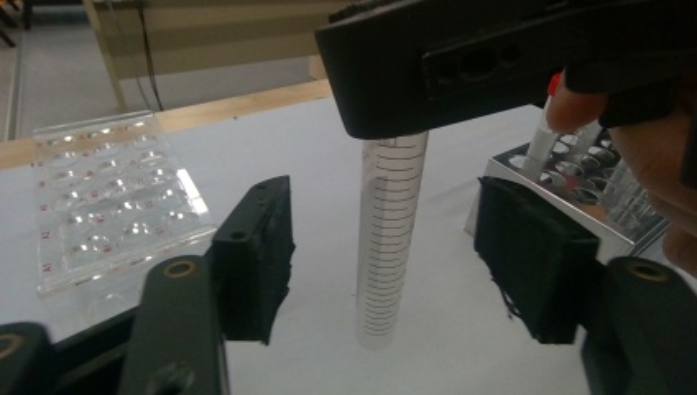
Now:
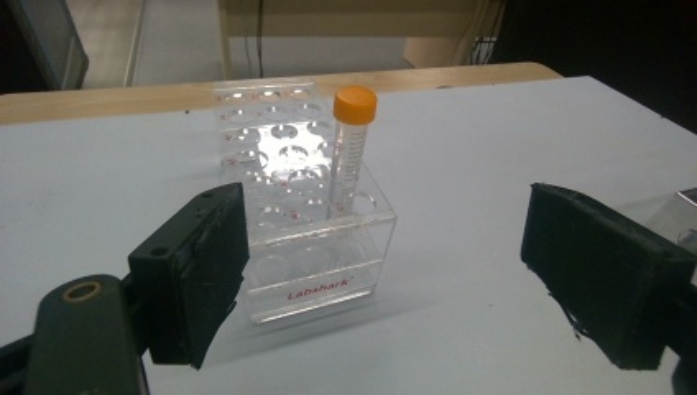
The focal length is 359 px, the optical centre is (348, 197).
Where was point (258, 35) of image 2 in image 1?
[151, 74]
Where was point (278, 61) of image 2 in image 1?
[181, 97]
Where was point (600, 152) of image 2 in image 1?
[459, 134]
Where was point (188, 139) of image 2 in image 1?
[32, 193]
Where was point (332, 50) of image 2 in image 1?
[238, 78]
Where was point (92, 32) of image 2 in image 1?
out of view
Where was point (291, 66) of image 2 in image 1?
[197, 100]
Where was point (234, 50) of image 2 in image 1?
[127, 92]
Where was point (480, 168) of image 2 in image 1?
[348, 168]
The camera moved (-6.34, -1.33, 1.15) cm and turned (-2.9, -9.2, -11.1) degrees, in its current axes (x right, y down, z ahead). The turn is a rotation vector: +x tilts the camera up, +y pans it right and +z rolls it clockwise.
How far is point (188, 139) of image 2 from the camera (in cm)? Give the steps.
In image 1: (32, 193)
Lens distortion: small
Corrected for the turn = (32, 193) rotated by (2.9, 9.2, 11.1) degrees = (128, 127)
Disparity in x = 128 - 188 = -60 px
Pixels from centre = 128 - 348 = -220 px
Depth = (focal length · move right - pixels from centre · move ahead) / disparity = (359 · (-6.34) - (-220) · 1.15) / (-60) = (-2276.06 - (-253)) / (-60) = -2023.06 / (-60) = 33.7 cm
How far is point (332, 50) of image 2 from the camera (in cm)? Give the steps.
In image 1: (238, 78)
Lens distortion: small
Corrected for the turn = (238, 78) rotated by (2.9, 9.2, 11.1) degrees = (323, 48)
Disparity in x = 323 - 332 = -9 px, too small to triangulate
Depth ≈ 229.8 cm
